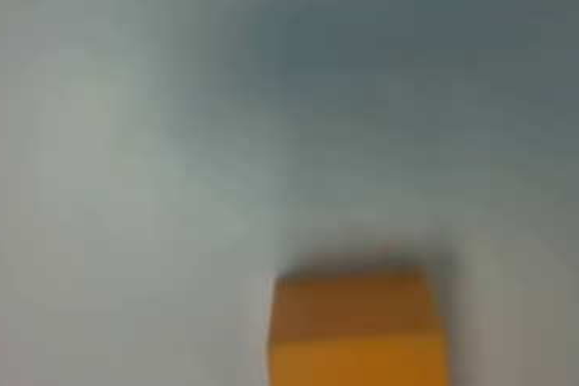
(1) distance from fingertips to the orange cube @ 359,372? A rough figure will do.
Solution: Roughly 4 in.
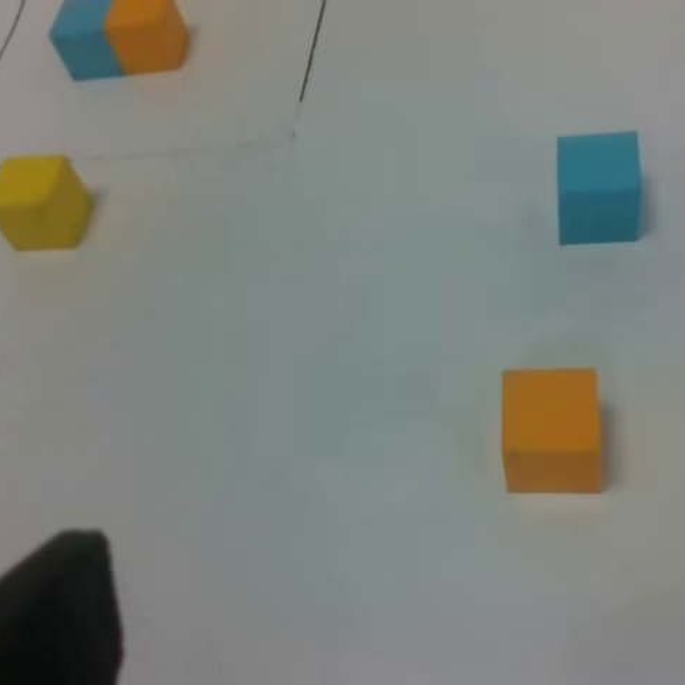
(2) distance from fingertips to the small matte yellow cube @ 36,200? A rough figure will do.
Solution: Roughly 17 in.
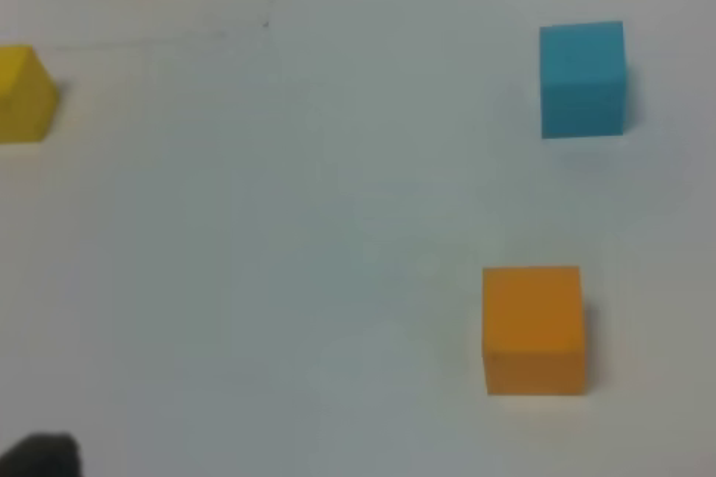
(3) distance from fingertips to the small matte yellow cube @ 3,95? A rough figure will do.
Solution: Roughly 17 in.
